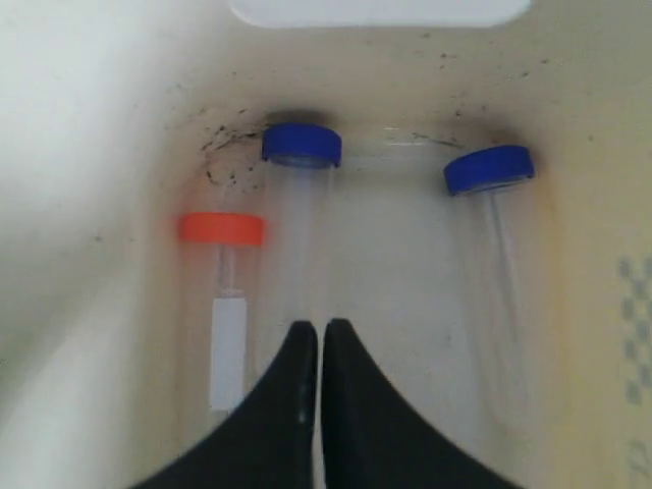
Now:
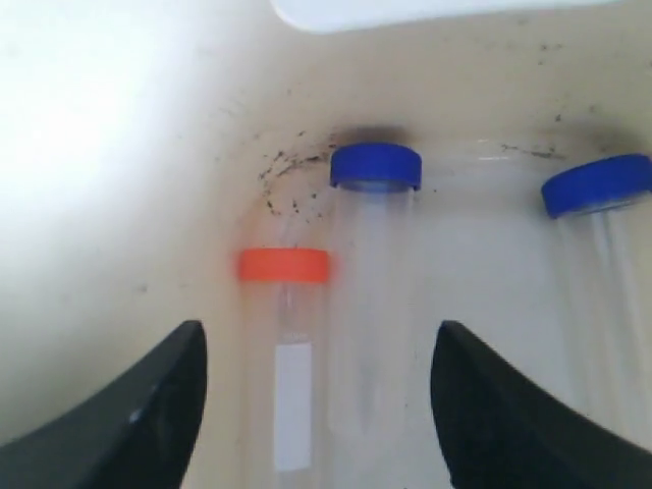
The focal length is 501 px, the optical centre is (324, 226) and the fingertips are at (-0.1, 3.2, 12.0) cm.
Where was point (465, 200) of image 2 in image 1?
[378, 178]
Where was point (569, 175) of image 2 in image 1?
[466, 160]
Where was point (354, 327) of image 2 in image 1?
[283, 285]
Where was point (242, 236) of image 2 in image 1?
[183, 202]
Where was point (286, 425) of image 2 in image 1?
[221, 368]
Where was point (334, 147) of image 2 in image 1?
[268, 125]
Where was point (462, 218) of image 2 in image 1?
[374, 193]
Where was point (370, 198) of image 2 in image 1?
[297, 172]
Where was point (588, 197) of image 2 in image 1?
[477, 179]
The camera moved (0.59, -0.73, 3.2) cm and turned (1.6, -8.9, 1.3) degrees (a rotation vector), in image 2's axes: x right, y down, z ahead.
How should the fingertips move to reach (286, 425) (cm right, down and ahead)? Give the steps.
In image 1: (221, 368)
Lens distortion: small
With the camera's turn undone = (221, 368) rotated by (-1.6, 8.9, -1.3) degrees = (303, 382)
Shift in y = 382 − 425 = -43 px
Pixels from centre = 382 − 226 = 156 px
Depth = (focal length × move down − pixels from centre × move ahead) / shift = (501 × (-0.73) − 156 × 3.2) / (-43) = (-365.73 − 499.2) / (-43) = -864.93 / (-43) = 20.1 cm
Right of the camera = (x − centre x) × depth / focal length = (286 − 324) × 20.1 / 501 = -1.5 cm
Down from the camera = (y − centre y) × depth / focal length = (425 − 226) × 20.1 / 501 = 8.0 cm
From the fingertips = (right, down, depth) − fingertips = (-1.5, 8.0, 20.1) − (-0.1, 3.2, 12.0) = (-1.4, 4.8, 8.1) cm
Between the fingers? no
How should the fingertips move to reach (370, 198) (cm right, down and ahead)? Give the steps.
In image 1: (297, 172)
Lens distortion: small
With the camera's turn undone = (297, 172) rotated by (-1.6, 8.9, -1.3) degrees = (374, 186)
Shift in y = 186 − 198 = -12 px
Pixels from centre = 186 − 226 = -40 px
Depth = (focal length × move down − pixels from centre × move ahead) / shift = (501 × (-0.73) − (-40) × 3.2) / (-12) = (-365.73 − (-128)) / (-12) = -237.73 / (-12) = 19.8 cm
Right of the camera = (x − centre x) × depth / focal length = (370 − 324) × 19.8 / 501 = 1.8 cm
Down from the camera = (y − centre y) × depth / focal length = (198 − 226) × 19.8 / 501 = -1.1 cm
From the fingertips = (right, down, depth) − fingertips = (1.8, -1.1, 19.8) − (-0.1, 3.2, 12.0) = (1.9, -4.3, 7.8) cm
Between the fingers? no
